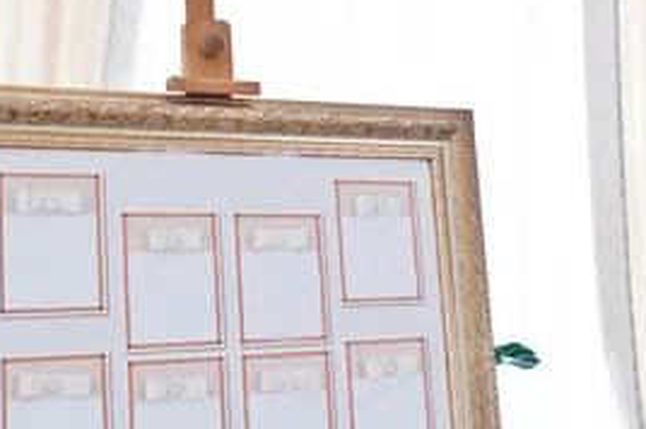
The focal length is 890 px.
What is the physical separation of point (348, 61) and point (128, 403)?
126 centimetres

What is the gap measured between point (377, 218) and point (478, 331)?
0.23 m

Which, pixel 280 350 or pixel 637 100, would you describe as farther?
pixel 637 100

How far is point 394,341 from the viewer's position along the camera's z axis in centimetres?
132

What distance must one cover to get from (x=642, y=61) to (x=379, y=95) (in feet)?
2.07

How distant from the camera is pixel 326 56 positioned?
88.1 inches

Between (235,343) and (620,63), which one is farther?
(620,63)

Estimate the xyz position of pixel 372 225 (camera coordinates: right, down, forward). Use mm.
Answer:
(75, 17, 1338)

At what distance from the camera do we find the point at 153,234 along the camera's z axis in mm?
1225

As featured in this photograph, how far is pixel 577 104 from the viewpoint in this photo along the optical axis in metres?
2.16

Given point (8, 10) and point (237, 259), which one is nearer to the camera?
point (237, 259)

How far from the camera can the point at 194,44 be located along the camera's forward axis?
1.31 m

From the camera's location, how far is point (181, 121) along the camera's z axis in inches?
49.6

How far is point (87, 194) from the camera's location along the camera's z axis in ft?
3.94

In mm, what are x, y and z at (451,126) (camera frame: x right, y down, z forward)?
(205, -139, 1405)

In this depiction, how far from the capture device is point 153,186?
1232 mm

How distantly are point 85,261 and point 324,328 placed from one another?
340 millimetres

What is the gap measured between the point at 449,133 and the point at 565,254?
2.90 ft

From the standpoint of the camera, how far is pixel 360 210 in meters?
1.34

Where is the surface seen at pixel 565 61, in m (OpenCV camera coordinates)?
(0.60, -0.38, 2.17)

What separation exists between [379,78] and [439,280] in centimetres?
97
